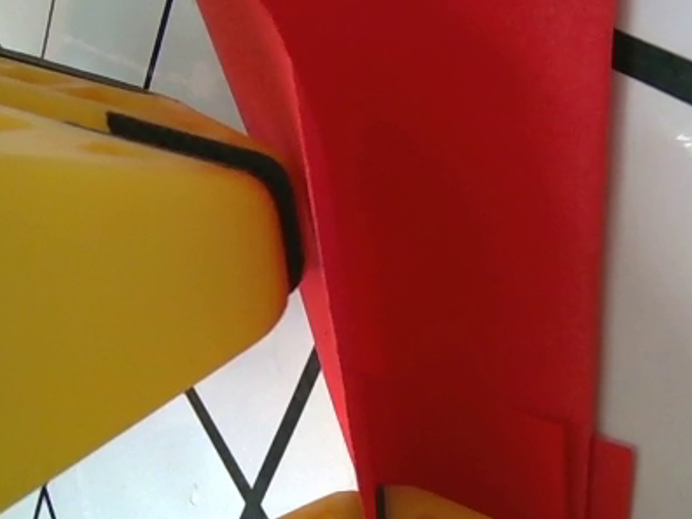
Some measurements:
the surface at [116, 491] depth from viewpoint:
189 millimeters.
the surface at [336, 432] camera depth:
115 millimeters.
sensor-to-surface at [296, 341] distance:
125 millimeters.
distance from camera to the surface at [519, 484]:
82 millimeters.
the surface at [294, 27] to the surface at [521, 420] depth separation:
27 millimeters.
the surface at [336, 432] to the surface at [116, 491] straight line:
102 millimeters.
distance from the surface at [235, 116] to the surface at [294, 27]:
40 millimeters.
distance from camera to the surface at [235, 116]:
145 millimeters.
